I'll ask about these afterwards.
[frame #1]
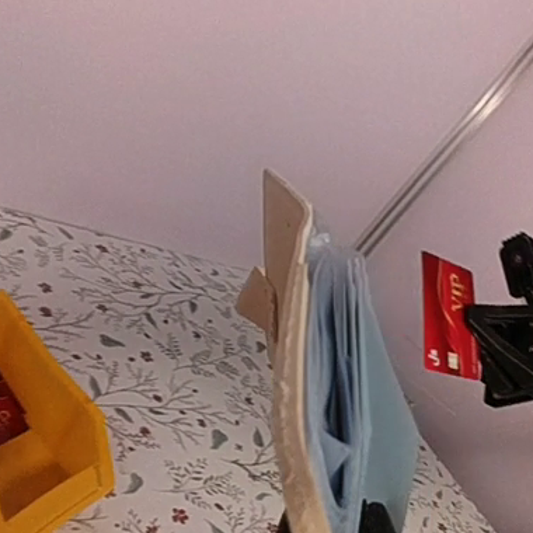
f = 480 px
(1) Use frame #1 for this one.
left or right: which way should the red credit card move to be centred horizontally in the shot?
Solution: Left
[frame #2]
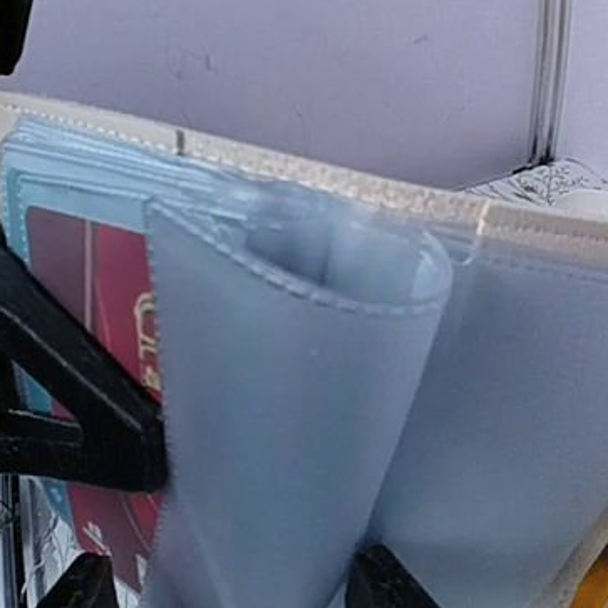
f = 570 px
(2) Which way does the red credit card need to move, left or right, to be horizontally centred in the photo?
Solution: Right
